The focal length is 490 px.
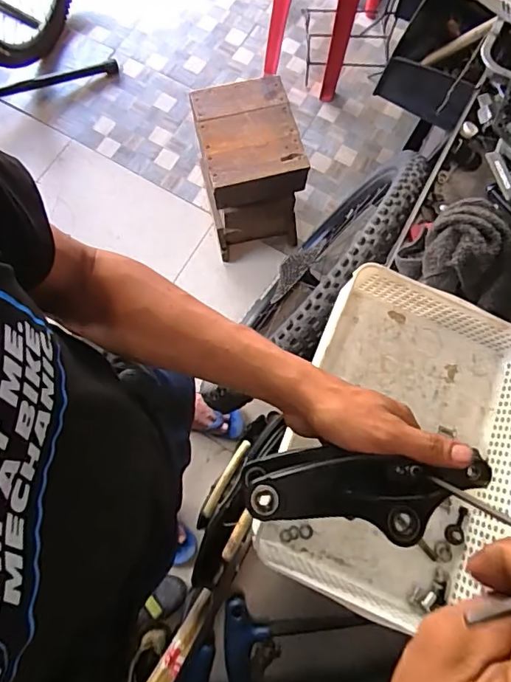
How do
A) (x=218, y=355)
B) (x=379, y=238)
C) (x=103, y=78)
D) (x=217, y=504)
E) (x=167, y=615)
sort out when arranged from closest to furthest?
(x=218, y=355)
(x=379, y=238)
(x=217, y=504)
(x=167, y=615)
(x=103, y=78)

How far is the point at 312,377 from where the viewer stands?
1.317ft

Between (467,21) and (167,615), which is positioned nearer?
(467,21)

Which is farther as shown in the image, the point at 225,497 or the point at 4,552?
the point at 225,497

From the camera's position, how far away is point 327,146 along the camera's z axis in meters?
1.639

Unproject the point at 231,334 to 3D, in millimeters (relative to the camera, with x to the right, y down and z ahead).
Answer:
(-21, -8, 421)

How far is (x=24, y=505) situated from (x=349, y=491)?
0.722 feet

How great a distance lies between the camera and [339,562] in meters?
0.588

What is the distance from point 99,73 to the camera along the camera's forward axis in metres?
1.599

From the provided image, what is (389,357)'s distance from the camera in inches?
24.73

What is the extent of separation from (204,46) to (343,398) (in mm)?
1728

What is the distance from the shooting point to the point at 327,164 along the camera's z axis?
1.628 m

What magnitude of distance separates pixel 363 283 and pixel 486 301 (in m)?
0.146

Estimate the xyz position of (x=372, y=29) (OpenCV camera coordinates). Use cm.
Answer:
(43.4, -115.3, 165.8)

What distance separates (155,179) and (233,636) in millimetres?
1366

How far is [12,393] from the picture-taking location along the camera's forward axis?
25.9cm

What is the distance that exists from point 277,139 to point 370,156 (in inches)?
22.20

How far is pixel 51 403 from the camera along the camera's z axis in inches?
11.62

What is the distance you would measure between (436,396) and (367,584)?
22.2cm

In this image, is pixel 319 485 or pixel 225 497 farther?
pixel 225 497

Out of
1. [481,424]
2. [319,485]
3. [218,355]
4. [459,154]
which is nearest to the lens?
[319,485]

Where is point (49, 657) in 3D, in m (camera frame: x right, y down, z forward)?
(-0.151, 0.224, 0.394)

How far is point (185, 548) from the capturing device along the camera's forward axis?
4.476 ft
